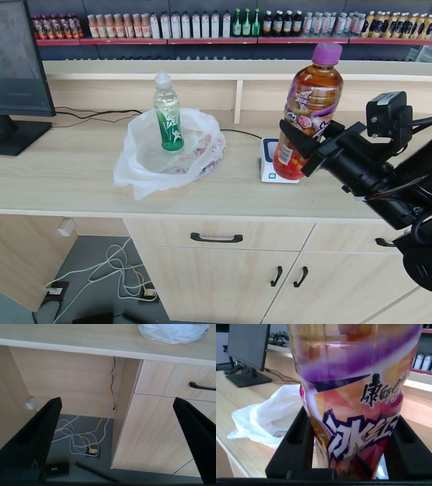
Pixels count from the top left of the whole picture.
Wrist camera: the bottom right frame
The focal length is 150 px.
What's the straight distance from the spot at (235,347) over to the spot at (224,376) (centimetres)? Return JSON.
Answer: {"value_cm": 17.3}
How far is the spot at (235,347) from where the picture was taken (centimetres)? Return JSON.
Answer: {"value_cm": 86.5}
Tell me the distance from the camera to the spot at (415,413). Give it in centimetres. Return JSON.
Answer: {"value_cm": 47.5}
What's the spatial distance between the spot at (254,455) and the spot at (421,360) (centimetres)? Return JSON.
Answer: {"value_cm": 193.6}
